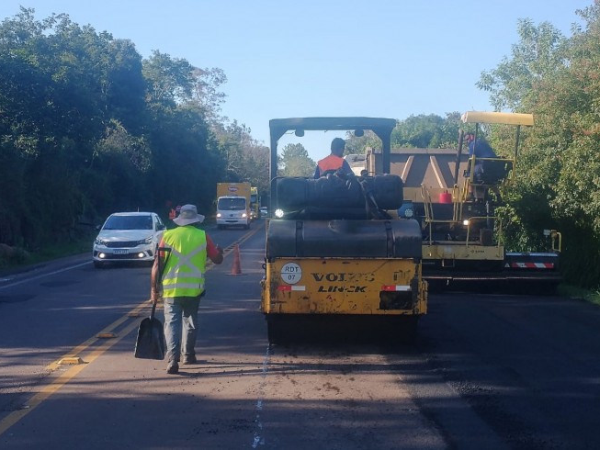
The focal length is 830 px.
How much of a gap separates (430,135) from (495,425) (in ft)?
170

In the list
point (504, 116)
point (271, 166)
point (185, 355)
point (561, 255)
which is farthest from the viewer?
point (561, 255)

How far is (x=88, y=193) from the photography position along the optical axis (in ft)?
145

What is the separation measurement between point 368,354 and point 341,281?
3.16 ft

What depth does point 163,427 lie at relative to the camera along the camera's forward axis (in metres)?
6.67

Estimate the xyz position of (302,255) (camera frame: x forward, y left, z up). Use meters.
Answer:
(9.62, -0.03, -0.36)

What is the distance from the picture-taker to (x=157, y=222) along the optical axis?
24.3 meters

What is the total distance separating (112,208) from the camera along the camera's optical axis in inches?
1907

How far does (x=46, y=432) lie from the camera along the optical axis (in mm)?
6502

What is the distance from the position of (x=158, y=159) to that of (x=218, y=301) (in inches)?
1702

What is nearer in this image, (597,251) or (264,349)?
(264,349)

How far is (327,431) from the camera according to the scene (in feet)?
21.6

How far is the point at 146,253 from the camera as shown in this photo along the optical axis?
22495 millimetres

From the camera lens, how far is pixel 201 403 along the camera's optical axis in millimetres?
7453

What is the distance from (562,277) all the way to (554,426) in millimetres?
11719

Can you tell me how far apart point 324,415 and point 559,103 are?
14.1 m

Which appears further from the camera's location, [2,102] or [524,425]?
[2,102]

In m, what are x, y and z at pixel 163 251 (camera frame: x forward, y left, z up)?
(8.92, 1.47, -0.28)

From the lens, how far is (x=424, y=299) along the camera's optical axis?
9.61 metres

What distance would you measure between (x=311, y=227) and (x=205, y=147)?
198 feet

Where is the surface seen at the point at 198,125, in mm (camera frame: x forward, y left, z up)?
(67742, 8307, 8118)

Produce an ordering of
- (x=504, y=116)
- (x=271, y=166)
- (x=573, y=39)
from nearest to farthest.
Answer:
(x=271, y=166)
(x=504, y=116)
(x=573, y=39)
